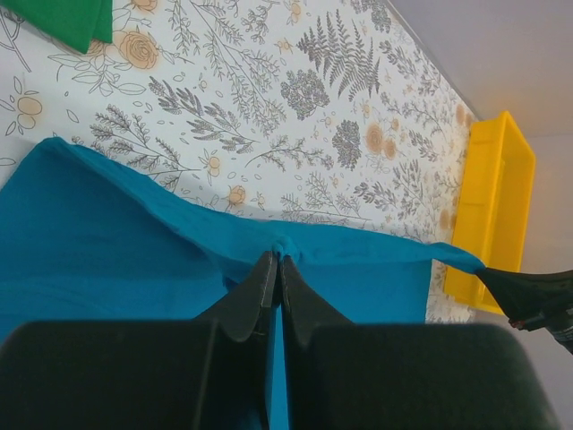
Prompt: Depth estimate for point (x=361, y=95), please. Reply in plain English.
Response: That's 17.7 in.

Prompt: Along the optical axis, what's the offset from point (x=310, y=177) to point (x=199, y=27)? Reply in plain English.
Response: -4.0 in, approximately.

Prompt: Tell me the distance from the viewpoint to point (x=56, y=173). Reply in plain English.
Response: Around 8.9 in.

